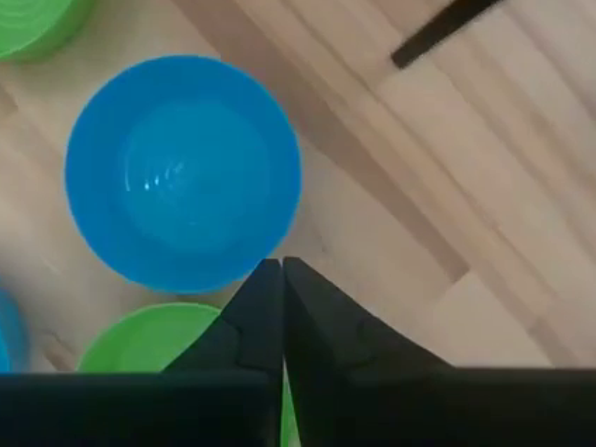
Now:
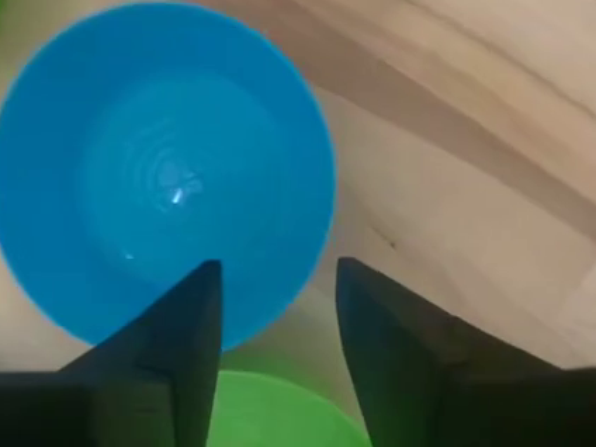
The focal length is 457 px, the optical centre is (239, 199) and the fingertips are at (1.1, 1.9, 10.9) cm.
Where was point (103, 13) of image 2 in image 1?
[178, 57]
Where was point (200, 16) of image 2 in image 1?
[236, 76]
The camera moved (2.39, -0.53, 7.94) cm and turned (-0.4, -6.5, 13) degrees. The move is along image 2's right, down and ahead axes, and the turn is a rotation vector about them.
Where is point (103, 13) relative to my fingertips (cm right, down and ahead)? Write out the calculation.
In image 1: (178, 57)
Lens distortion: small
Without the rotation = (178, 57) rotated by (0.4, 6.5, -13) degrees = (199, 67)
Parallax in x = 199 − 103 = 96 px
Pixels from centre = 199 − 239 = -40 px
Depth = (focal length × move right − pixels from centre × move ahead) / parallax = (457 × 2.39 − (-40) × 7.94) / 96 = (1092.23 − (-317.6)) / 96 = 1409.83 / 96 = 14.7 cm
Right of the camera = (x − centre x) × depth / focal length = (103 − 239) × 14.7 / 457 = -4.4 cm
Down from the camera = (y − centre y) × depth / focal length = (13 − 199) × 14.7 / 457 = -6.0 cm
Offset = (right, down, depth) − fingertips = (-4.4, -6.0, 14.7) − (1.1, 1.9, 10.9) = (-5.5, -7.9, 3.8) cm
Between the fingers? no
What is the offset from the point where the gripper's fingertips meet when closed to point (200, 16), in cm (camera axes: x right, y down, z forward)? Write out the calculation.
In image 1: (236, 76)
Lens distortion: small
Without the rotation = (236, 76) rotated by (0.4, 6.5, -13) degrees = (259, 70)
Parallax in x = 259 − 200 = 59 px
Pixels from centre = 259 − 239 = 20 px
Depth = (focal length × move right − pixels from centre × move ahead) / parallax = (457 × 2.39 − 20 × 7.94) / 59 = (1092.23 − 158.8) / 59 = 933.43 / 59 = 15.8 cm
Right of the camera = (x − centre x) × depth / focal length = (200 − 239) × 15.8 / 457 = -1.3 cm
Down from the camera = (y − centre y) × depth / focal length = (16 − 199) × 15.8 / 457 = -6.3 cm
Offset = (right, down, depth) − fingertips = (-1.3, -6.3, 15.8) − (1.1, 1.9, 10.9) = (-2.4, -8.2, 4.9) cm
Between the fingers? no
